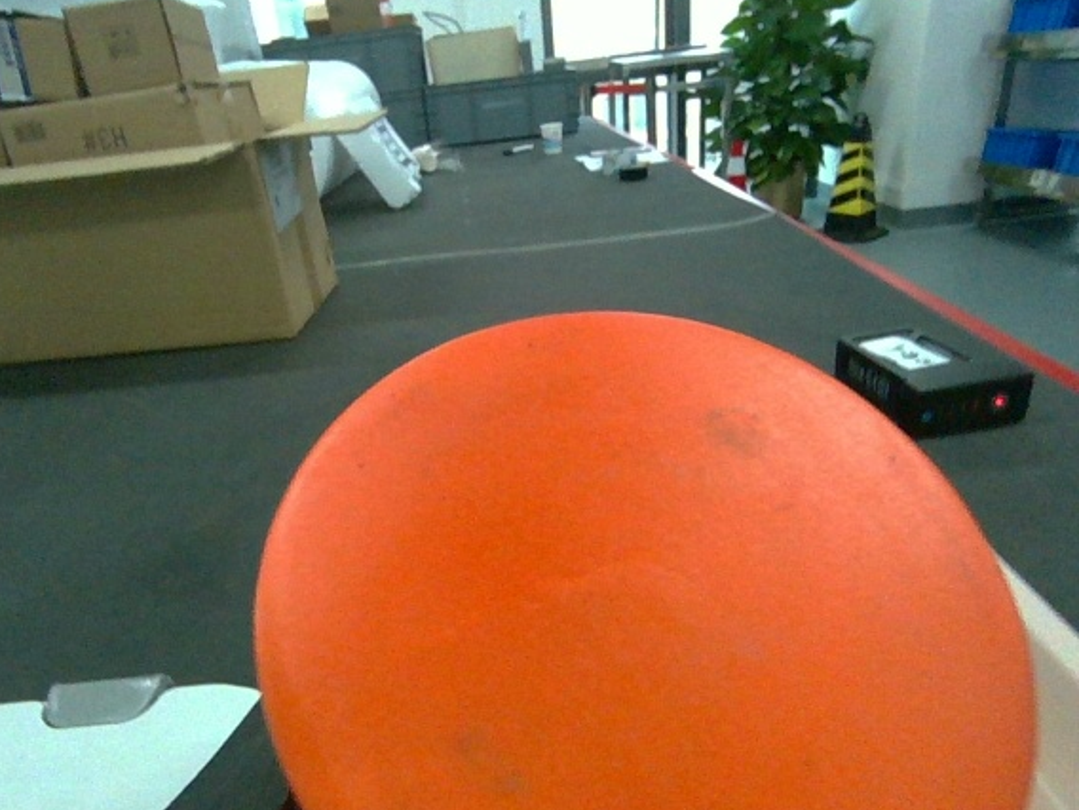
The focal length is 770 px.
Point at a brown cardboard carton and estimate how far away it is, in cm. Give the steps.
Location: (143, 42)
Endpoints: (75, 51), (209, 34)
Size in the image = √((209 − 75)² + (51 − 34)²) = 135 px
Physical size ≈ 16.2 cm
Depth = focal length × physical size ÷ size in the image = 770 × 16.2 ÷ 135 = 92.4 cm
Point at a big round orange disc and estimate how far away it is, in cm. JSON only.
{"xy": [625, 607], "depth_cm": 6.4}
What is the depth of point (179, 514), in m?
0.651
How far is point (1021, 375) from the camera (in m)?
0.603
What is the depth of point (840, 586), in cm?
6.5
